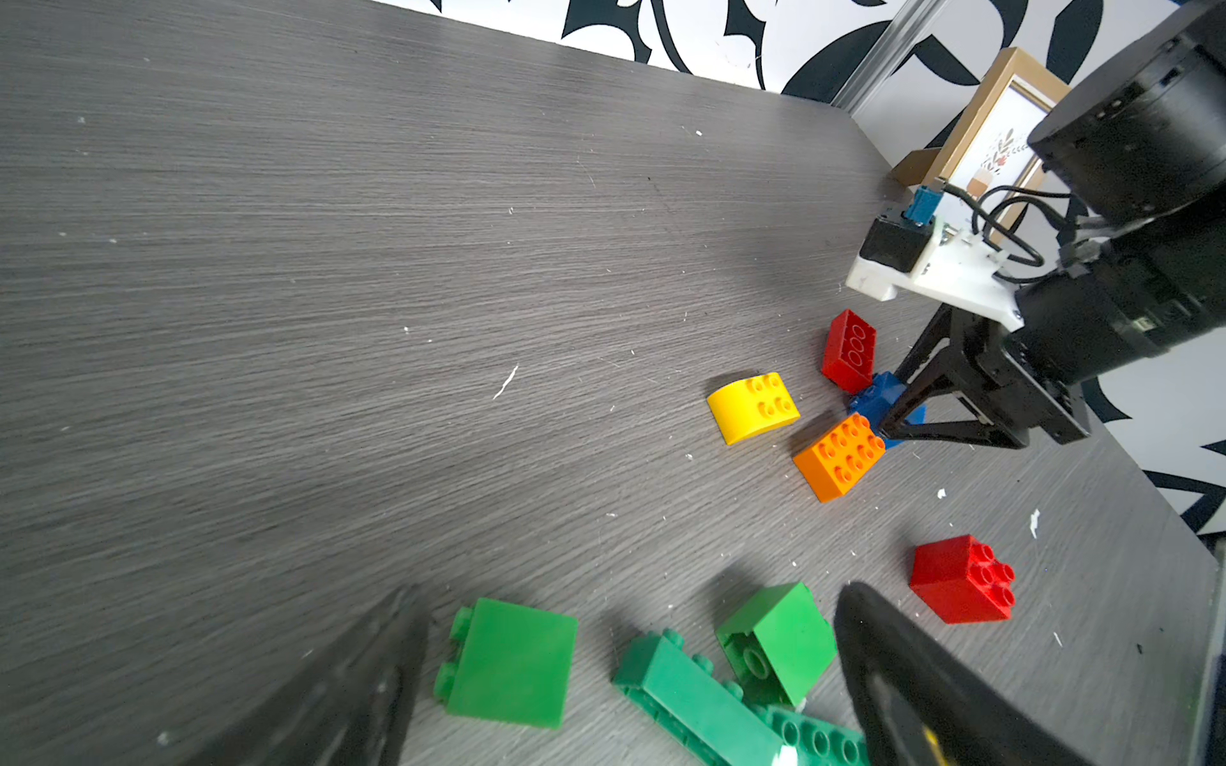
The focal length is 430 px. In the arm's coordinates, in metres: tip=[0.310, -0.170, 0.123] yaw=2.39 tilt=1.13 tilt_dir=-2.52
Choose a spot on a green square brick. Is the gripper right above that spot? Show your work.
Green square brick: at (511, 662)
Where the gripper would land: (540, 642)
Offset right in the image ≈ -0.009 m
Offset up in the image ≈ -0.006 m
Image right, in the arm's axes = (cos(yaw), sin(yaw)) = (cos(2.39), sin(2.39)) = (-0.731, 0.683)
Image up, in the arm's axes = (-sin(yaw), cos(yaw)) = (-0.683, -0.731)
Move = offset right × image right + offset up × image up = -0.009 × (-0.731, 0.683) + (-0.006) × (-0.683, -0.731) = (0.011, -0.002) m
Goal = tip + move = (0.310, -0.170) + (0.011, -0.002) = (0.321, -0.172) m
Distance to move = √(0.011² + (-0.002)²) = 0.011 m
Lined up (within 0.02 m)? 0.011 < 0.02, so yes
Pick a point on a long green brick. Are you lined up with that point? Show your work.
Long green brick: at (690, 696)
Where the gripper would land: (540, 642)
Offset right in the image ≈ 0.060 m
Offset up in the image ≈ -0.015 m
Image right, in the arm's axes = (cos(yaw), sin(yaw)) = (cos(2.39), sin(2.39)) = (-0.731, 0.683)
Image up, in the arm's axes = (-sin(yaw), cos(yaw)) = (-0.683, -0.731)
Move = offset right × image right + offset up × image up = 0.060 × (-0.731, 0.683) + (-0.015) × (-0.683, -0.731) = (-0.034, 0.052) m
Goal = tip + move = (0.310, -0.170) + (-0.034, 0.052) = (0.276, -0.118) m
Distance to move = √((-0.034)² + 0.052²) = 0.062 m
Lined up (within 0.02 m)? 0.062 ≥ 0.02, so no
